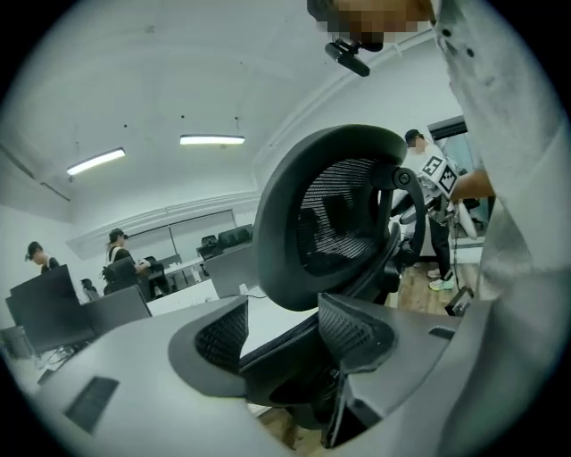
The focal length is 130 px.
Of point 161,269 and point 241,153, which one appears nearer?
point 161,269

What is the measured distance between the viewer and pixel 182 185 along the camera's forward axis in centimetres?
285.1

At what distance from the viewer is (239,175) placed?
12.438 feet

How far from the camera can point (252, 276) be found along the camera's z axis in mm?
809

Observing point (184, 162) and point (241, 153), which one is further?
point (241, 153)

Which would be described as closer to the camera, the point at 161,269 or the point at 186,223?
the point at 161,269

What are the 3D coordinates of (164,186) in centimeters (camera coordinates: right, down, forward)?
(-298.2, -108.5, 257.6)

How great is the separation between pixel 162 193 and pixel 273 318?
3809 mm

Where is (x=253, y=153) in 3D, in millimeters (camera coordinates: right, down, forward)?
(-977, -2360, 3745)

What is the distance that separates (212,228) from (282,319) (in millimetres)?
3847

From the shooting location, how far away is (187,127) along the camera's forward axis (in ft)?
6.594

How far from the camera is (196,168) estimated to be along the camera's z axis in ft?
10.026

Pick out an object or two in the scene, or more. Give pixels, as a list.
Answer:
- backrest [339, 214]

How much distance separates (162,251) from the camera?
9.260 feet

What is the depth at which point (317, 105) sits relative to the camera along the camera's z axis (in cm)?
186.0

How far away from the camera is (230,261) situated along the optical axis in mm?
756

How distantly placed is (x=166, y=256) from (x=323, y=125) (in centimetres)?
480.3

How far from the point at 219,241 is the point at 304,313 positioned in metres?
1.226
